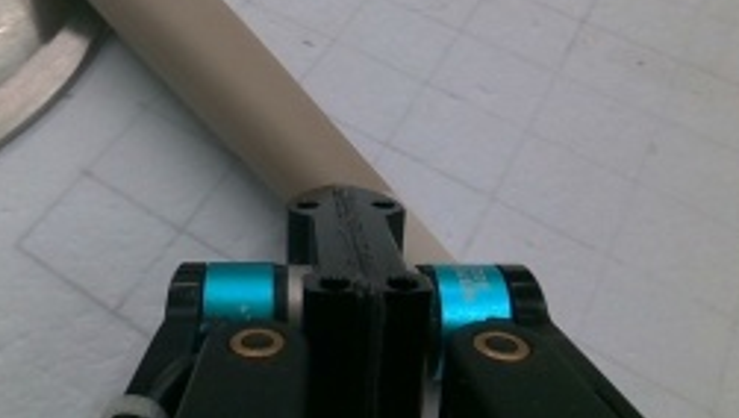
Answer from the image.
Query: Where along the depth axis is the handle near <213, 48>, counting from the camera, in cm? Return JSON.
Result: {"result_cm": 11.5}
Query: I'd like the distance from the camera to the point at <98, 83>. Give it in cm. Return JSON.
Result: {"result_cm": 13.4}
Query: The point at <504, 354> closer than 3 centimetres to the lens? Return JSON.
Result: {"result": false}
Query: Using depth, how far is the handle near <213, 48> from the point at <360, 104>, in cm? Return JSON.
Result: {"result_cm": 3.8}
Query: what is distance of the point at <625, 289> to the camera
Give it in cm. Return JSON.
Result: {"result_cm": 12.7}
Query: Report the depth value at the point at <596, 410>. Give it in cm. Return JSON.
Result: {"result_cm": 6.1}
